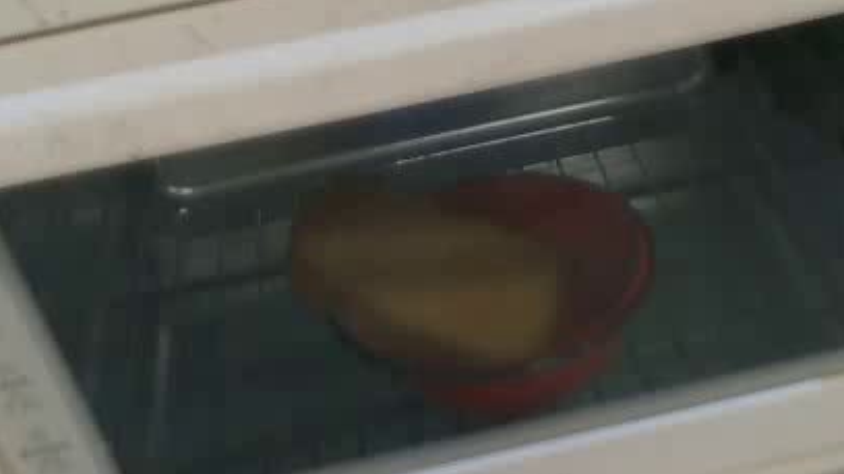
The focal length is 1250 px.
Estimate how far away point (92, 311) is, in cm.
46.3
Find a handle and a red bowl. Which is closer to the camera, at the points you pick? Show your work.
Handle: at (131, 116), depth ≈ 35.8 cm
Red bowl: at (586, 222), depth ≈ 49.1 cm
Comparison: 35.8 < 49.1
Closer to the camera: handle
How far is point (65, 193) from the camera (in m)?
0.430
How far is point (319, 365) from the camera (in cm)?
49.9
